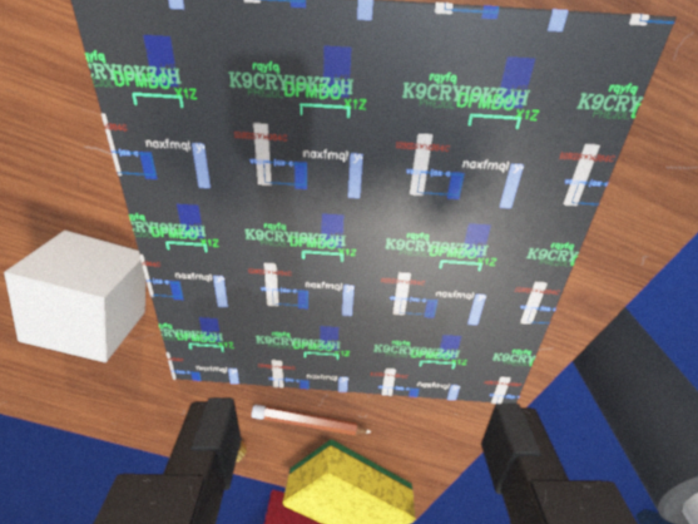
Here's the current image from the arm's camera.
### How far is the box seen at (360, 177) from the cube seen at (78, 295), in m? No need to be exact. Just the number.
0.16

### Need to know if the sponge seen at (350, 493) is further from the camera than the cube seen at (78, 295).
Yes

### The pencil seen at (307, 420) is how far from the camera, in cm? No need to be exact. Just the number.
33

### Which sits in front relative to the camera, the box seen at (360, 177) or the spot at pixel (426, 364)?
box seen at (360, 177)

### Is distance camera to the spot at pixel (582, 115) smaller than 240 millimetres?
Yes

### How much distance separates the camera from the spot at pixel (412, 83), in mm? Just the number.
179

